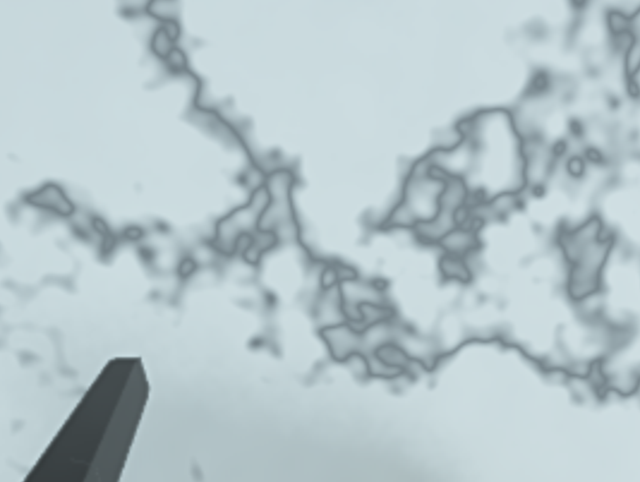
Prompt: How far are the point at (547, 416) and the point at (360, 8) from each other (centimetres)?
Response: about 9.1 cm

Prompt: How far are the point at (365, 267) and the point at (53, 202) from each other (centimetres)?
Response: about 6.0 cm

Prompt: How far are the point at (207, 61) and the point at (468, 317) from each other (centimetres)?
Response: about 7.0 cm

